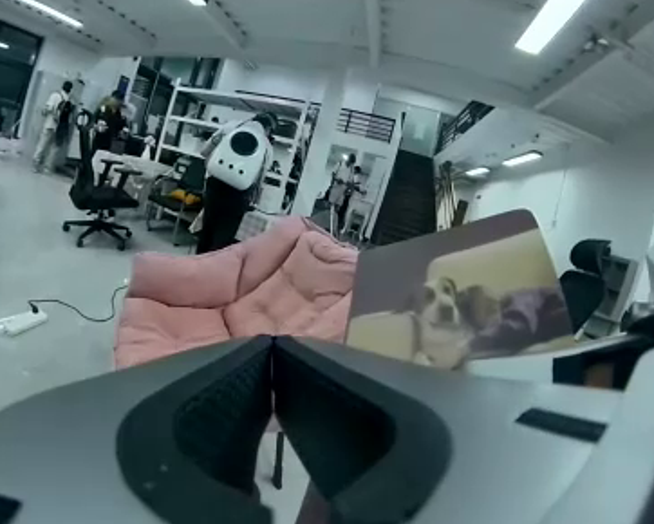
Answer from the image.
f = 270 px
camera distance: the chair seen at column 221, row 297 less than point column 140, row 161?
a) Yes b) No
a
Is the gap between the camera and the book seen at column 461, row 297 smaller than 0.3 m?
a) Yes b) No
a
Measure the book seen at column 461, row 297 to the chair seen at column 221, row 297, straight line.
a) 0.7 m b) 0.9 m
b
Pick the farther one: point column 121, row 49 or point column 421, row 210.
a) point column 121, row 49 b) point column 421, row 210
b
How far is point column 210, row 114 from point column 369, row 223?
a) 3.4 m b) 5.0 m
a
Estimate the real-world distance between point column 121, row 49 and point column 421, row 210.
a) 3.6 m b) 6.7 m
b
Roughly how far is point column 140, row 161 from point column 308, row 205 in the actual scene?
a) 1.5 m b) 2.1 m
b
